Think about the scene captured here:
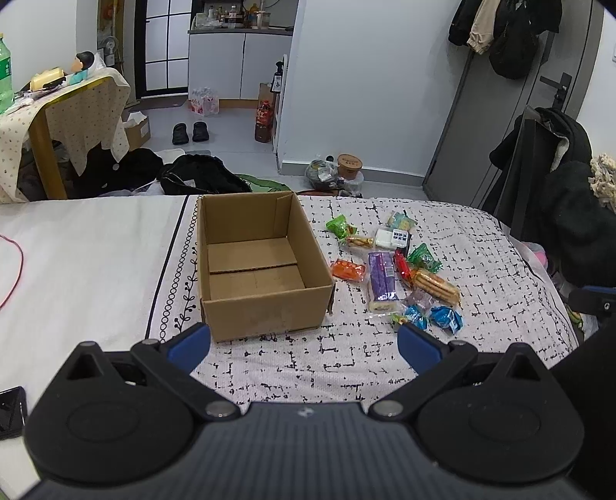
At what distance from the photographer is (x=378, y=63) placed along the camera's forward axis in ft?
3.828

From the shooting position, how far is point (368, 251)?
0.530 m

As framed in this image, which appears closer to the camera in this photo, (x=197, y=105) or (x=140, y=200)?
(x=140, y=200)

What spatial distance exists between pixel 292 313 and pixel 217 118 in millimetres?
2227

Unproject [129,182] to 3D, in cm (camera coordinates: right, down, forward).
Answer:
(-84.8, -36.0, 116.6)

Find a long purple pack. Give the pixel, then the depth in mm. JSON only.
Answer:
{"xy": [380, 278], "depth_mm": 447}

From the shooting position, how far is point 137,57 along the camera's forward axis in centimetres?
207.7

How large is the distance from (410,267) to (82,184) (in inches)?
55.21

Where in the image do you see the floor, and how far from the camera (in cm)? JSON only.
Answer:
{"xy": [247, 144], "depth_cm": 177.6}

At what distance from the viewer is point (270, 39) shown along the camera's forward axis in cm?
189.2

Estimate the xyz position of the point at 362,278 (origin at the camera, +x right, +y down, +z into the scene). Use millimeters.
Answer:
(94, 35, 457)

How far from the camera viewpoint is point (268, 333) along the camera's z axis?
1.179ft

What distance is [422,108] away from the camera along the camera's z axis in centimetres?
135.6

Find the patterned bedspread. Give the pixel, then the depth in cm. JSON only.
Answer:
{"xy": [481, 307], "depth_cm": 45.2}

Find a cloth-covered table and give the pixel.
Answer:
[69, 112]

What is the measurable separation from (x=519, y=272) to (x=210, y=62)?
2.607m

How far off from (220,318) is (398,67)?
1.478m

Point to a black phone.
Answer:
(12, 412)

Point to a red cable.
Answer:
[22, 262]

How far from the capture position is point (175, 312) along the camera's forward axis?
377mm

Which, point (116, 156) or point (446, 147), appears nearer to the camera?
point (116, 156)

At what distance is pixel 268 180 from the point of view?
1502 mm

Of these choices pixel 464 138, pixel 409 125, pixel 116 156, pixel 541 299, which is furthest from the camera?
pixel 409 125
